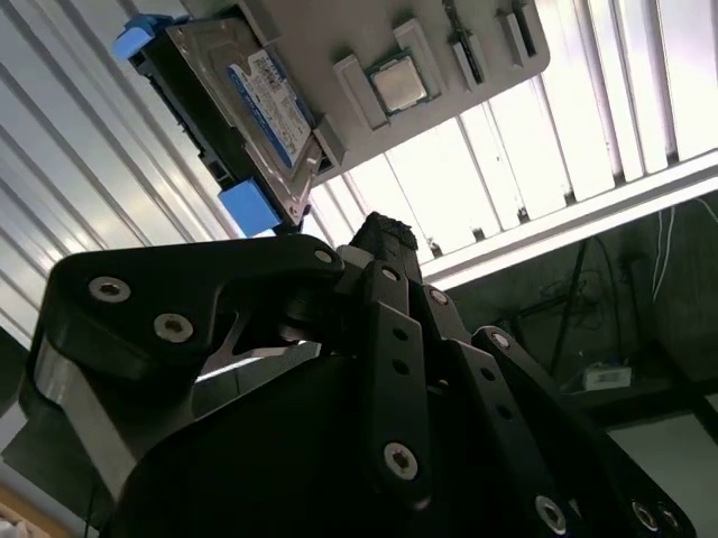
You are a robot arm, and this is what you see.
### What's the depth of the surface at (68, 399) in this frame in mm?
72 millimeters

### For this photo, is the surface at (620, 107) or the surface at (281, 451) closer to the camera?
the surface at (281, 451)

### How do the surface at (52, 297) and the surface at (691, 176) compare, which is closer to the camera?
the surface at (52, 297)

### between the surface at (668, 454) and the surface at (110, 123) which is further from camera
the surface at (668, 454)

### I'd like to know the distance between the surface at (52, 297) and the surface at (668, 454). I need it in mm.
1895 millimeters

